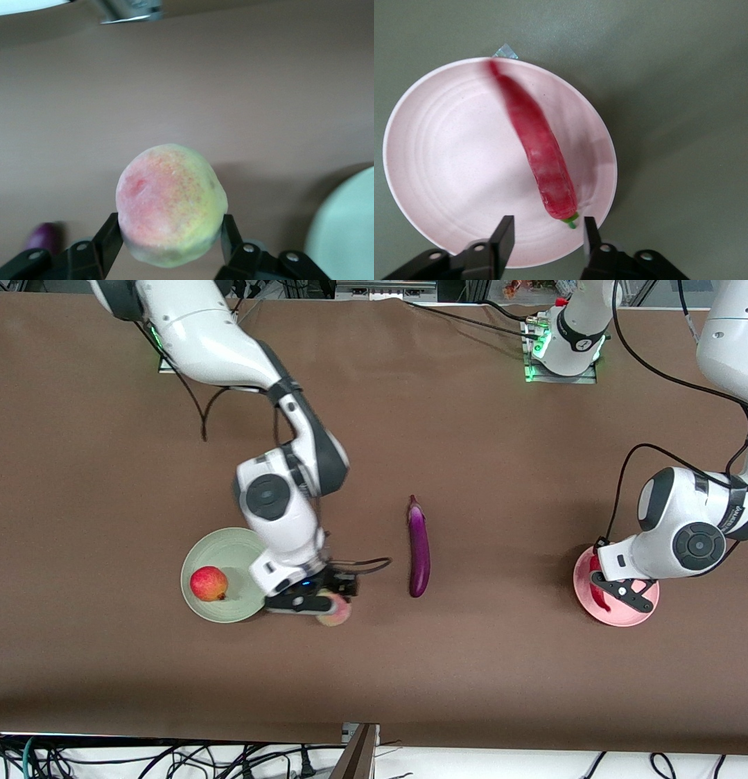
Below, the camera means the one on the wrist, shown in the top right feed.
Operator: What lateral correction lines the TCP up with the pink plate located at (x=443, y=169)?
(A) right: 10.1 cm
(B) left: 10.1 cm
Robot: B
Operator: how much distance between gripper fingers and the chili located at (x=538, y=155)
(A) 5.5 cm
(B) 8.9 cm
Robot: A
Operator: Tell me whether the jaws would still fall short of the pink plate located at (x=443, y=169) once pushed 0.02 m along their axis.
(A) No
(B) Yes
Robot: B
